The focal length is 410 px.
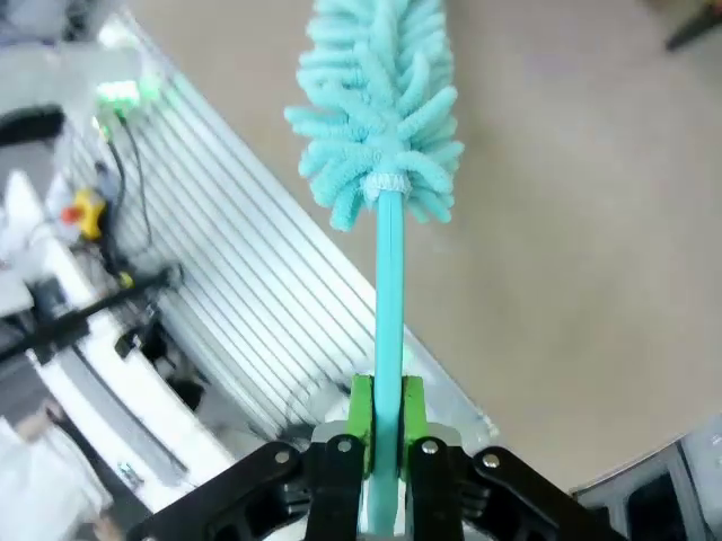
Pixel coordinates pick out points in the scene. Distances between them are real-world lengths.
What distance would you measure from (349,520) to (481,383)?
1.256 ft

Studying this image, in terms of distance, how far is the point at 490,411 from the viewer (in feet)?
1.422

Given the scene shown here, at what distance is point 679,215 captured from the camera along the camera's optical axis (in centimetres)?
27.9

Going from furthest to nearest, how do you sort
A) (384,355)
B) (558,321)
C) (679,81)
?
(558,321) > (679,81) > (384,355)

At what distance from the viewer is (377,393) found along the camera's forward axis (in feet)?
0.411

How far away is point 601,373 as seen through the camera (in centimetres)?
36.3

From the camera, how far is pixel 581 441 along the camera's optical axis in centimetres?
39.8

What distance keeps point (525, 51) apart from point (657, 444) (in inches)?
17.32

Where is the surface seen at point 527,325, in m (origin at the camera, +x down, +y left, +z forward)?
(0.042, -0.173, 0.382)

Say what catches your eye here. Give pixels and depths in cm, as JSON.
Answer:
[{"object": "handle", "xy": [386, 283], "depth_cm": 13.0}]

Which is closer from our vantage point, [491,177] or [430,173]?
[430,173]

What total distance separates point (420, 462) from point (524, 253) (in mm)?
308

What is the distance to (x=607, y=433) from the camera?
38.0 centimetres

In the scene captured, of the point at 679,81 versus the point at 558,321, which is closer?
the point at 679,81

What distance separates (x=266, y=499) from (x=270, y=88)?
0.416 metres

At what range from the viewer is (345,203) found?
0.145 metres

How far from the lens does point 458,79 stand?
327mm

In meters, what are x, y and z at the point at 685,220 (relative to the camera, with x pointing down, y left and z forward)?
(-0.055, -0.295, 0.278)
